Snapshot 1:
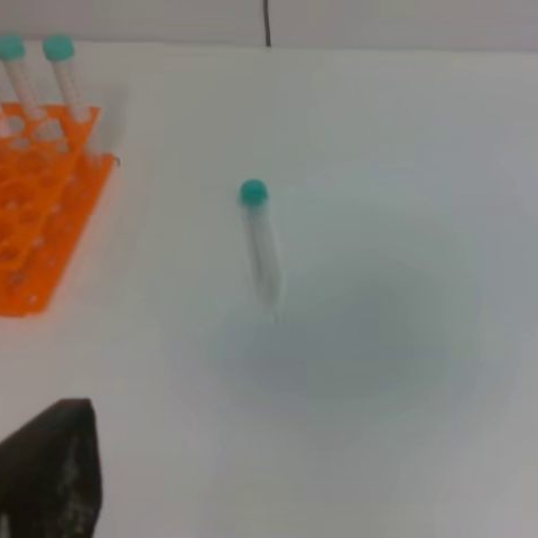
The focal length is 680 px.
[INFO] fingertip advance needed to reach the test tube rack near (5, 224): 338 millimetres
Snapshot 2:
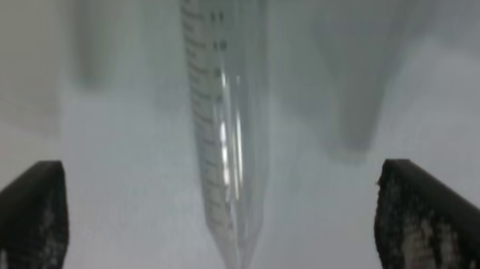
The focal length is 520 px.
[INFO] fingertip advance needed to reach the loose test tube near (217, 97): 18 millimetres
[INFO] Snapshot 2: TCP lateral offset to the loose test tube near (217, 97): 1 millimetre to the right
